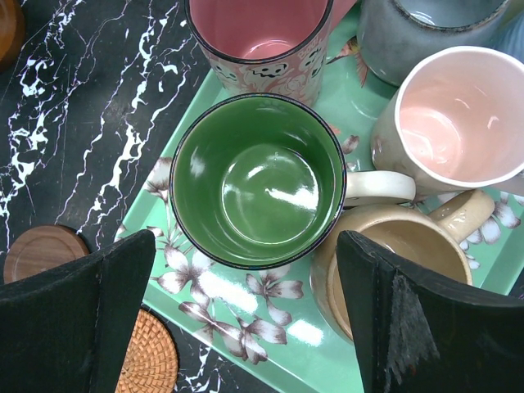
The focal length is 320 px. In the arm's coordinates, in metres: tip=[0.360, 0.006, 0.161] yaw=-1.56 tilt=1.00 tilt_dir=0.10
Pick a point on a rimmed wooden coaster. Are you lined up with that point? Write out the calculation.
Rimmed wooden coaster: pixel (44, 247)
Where the gripper would land, going straight down: (268, 236)
Error right in the image ≈ -0.219 m
Error up in the image ≈ -0.011 m
Image right, in the arm's axes = (cos(yaw), sin(yaw)) = (cos(-1.56), sin(-1.56)) = (0.011, -1.000)
Image up, in the arm's axes = (-sin(yaw), cos(yaw)) = (1.000, 0.011)
Move = error right * image right + error up * image up = -0.219 * (0.011, -1.000) + (-0.011) * (1.000, 0.011) = (-0.013, 0.219) m
Target = tip + move = (0.360, 0.006) + (-0.013, 0.219) = (0.347, 0.225) m
Length of the move = sqrt((-0.013)^2 + 0.219^2) = 0.219 m
Lined up (within 0.02 m)? 0.219 >= 0.02, so no
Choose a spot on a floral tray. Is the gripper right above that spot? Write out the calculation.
Floral tray: pixel (260, 318)
Where the gripper would land, going straight down: (268, 236)
Error right in the image ≈ -0.009 m
Error up in the image ≈ -0.072 m
Image right, in the arm's axes = (cos(yaw), sin(yaw)) = (cos(-1.56), sin(-1.56)) = (0.011, -1.000)
Image up, in the arm's axes = (-sin(yaw), cos(yaw)) = (1.000, 0.011)
Move = error right * image right + error up * image up = -0.009 * (0.011, -1.000) + (-0.072) * (1.000, 0.011) = (-0.072, 0.008) m
Target = tip + move = (0.360, 0.006) + (-0.072, 0.008) = (0.288, 0.014) m
Length of the move = sqrt((-0.072)^2 + 0.008^2) = 0.072 m
Lined up (within 0.02 m)? 0.072 >= 0.02, so no
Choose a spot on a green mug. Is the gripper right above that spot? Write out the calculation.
Green mug: pixel (260, 186)
Where the gripper would land, going straight down: (268, 236)
Error right in the image ≈ -0.007 m
Error up in the image ≈ 0.044 m
Image right, in the arm's axes = (cos(yaw), sin(yaw)) = (cos(-1.56), sin(-1.56)) = (0.011, -1.000)
Image up, in the arm's axes = (-sin(yaw), cos(yaw)) = (1.000, 0.011)
Move = error right * image right + error up * image up = -0.007 * (0.011, -1.000) + 0.044 * (1.000, 0.011) = (0.044, 0.007) m
Target = tip + move = (0.360, 0.006) + (0.044, 0.007) = (0.404, 0.013) m
Length of the move = sqrt(0.044^2 + 0.007^2) = 0.045 m
Lined up (within 0.02 m)? 0.045 >= 0.02, so no
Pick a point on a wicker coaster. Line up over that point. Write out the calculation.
Wicker coaster: pixel (150, 368)
Where the gripper would land, going straight down: (268, 236)
Error right in the image ≈ -0.110 m
Error up in the image ≈ -0.120 m
Image right, in the arm's axes = (cos(yaw), sin(yaw)) = (cos(-1.56), sin(-1.56)) = (0.011, -1.000)
Image up, in the arm's axes = (-sin(yaw), cos(yaw)) = (1.000, 0.011)
Move = error right * image right + error up * image up = -0.110 * (0.011, -1.000) + (-0.120) * (1.000, 0.011) = (-0.121, 0.109) m
Target = tip + move = (0.360, 0.006) + (-0.121, 0.109) = (0.239, 0.115) m
Length of the move = sqrt((-0.121)^2 + 0.109^2) = 0.163 m
Lined up before moving (within 0.02 m)? 0.163 >= 0.02, so no
